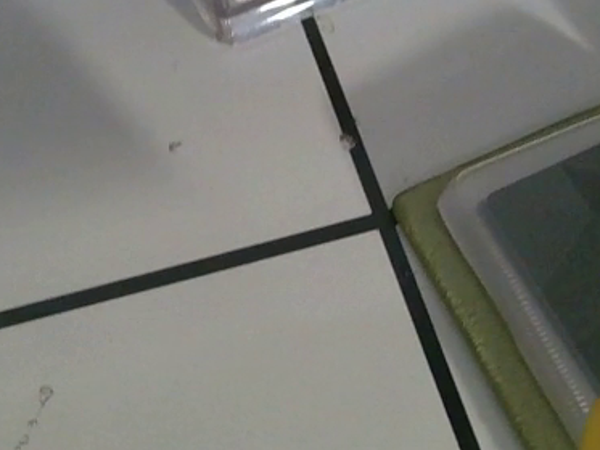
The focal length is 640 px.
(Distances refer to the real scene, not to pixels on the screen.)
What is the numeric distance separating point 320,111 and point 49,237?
0.231ft

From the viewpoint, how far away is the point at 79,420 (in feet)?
0.416

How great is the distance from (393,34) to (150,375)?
0.103 meters

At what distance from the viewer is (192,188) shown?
146 millimetres

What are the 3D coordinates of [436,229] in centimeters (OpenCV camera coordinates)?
(3.0, 0.1, 14.2)

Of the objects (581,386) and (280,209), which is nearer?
(581,386)

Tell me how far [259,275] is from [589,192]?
0.073 meters

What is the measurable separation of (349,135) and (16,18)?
95 mm

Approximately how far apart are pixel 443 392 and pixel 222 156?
7.1cm

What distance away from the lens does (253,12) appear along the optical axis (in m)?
0.158

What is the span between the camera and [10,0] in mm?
165

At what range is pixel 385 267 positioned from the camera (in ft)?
0.462

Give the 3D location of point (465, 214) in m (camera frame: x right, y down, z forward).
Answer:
(0.036, -0.002, 0.140)

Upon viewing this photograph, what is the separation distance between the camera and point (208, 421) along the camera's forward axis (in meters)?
0.128

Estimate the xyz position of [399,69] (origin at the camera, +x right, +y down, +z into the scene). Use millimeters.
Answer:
(25, -39, 160)

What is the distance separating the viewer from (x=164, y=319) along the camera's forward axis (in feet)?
0.443

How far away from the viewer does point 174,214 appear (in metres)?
0.144

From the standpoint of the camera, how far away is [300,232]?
0.470 feet

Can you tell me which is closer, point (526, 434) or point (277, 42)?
point (526, 434)

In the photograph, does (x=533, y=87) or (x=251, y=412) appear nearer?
(x=251, y=412)

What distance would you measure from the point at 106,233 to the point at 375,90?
73 millimetres
